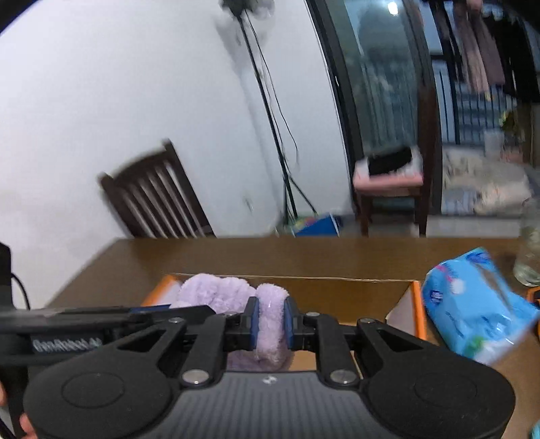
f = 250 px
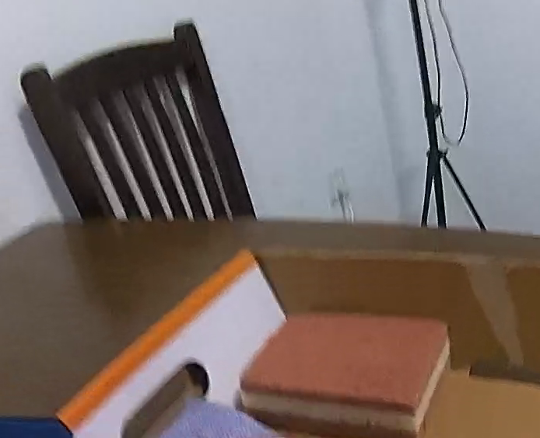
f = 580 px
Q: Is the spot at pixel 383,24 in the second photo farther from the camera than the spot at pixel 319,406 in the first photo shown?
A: Yes.
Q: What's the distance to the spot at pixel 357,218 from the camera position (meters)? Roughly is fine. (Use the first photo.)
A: Roughly 1.8 meters.
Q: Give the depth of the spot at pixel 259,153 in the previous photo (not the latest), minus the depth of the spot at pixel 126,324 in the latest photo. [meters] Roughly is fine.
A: 1.3 meters.
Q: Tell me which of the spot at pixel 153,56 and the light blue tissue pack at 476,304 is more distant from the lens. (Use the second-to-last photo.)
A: The spot at pixel 153,56.
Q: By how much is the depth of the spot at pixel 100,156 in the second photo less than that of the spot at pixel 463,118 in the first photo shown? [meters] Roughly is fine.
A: 1.2 meters.
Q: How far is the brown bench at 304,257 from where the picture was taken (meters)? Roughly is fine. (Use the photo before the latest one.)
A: Roughly 0.4 meters.
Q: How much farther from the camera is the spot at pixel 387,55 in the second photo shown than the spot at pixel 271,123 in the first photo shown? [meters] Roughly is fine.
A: 0.3 meters.
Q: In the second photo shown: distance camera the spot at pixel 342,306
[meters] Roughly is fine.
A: Roughly 0.3 meters.
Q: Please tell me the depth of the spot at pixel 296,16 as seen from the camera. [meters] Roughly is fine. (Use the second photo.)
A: Roughly 1.4 meters.
